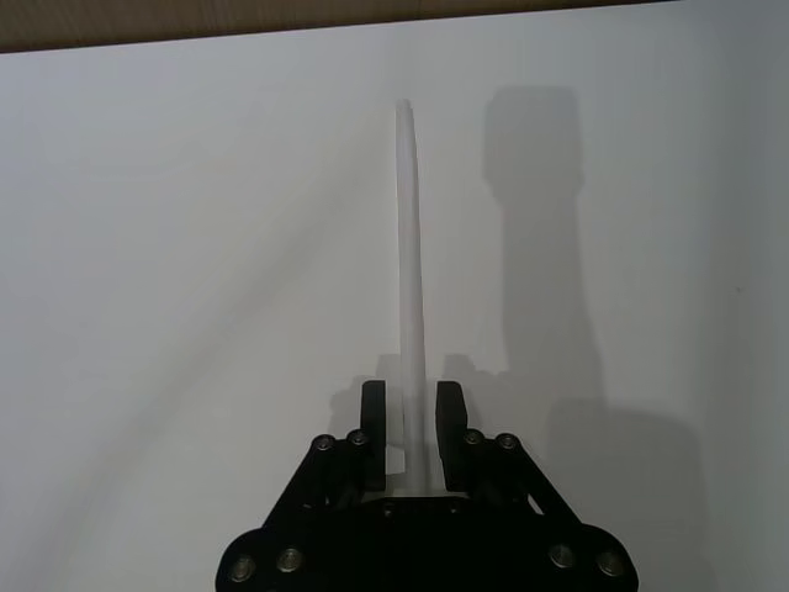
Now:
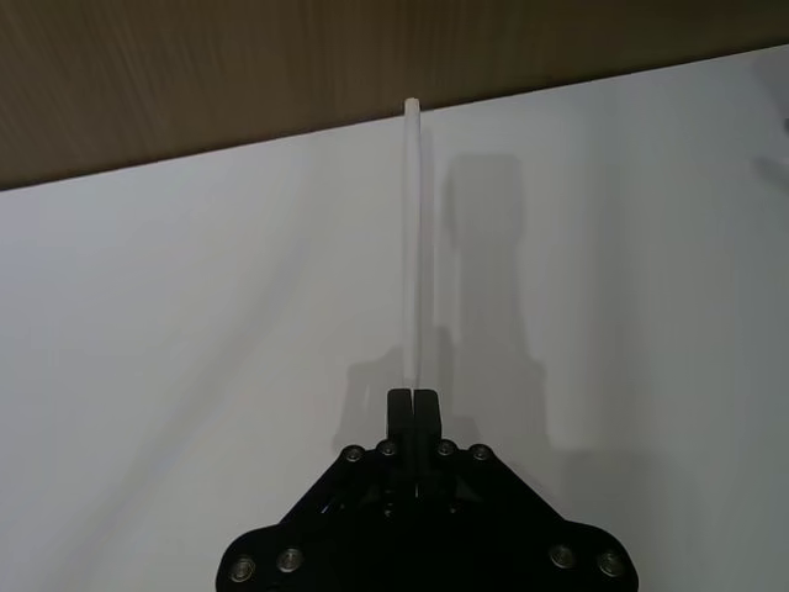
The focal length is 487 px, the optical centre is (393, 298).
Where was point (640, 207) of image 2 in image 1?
[772, 149]
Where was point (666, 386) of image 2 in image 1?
[785, 365]
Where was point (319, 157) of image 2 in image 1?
[393, 44]
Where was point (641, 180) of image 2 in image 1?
[776, 117]
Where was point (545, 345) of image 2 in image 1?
[643, 298]
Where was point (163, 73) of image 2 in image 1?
out of view
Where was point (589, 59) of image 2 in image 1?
out of view
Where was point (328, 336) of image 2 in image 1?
[389, 253]
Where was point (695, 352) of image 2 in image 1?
out of view
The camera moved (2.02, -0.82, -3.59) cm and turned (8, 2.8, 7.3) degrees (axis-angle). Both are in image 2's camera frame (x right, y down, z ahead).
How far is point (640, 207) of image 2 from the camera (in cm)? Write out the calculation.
Same point in image 1: (772, 149)
Lens distortion: small
Corrected for the turn = (772, 149) rotated by (-8, -2.8, -7.3) degrees = (706, 183)
Shift in x = 706 - 640 = 66 px
Pixels from centre = 706 - 393 = 313 px
Depth = (focal length * move right - pixels from centre * move ahead) / shift = (487 * 2.02 - 313 * (-3.59)) / 66 = (983.74 - (-1123.67)) / 66 = 2107.41 / 66 = 31.9 cm
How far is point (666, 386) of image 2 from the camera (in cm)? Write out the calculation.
Same point in image 1: (785, 365)
Lens distortion: small
Corrected for the turn = (785, 365) rotated by (-8, -2.8, -7.3) degrees = (765, 383)
Shift in x = 765 - 666 = 99 px
Pixels from centre = 765 - 393 = 372 px
Depth = (focal length * move right - pixels from centre * move ahead) / shift = (487 * 2.02 - 372 * (-3.59)) / 99 = (983.74 - (-1335.48)) / 99 = 2319.22 / 99 = 23.4 cm
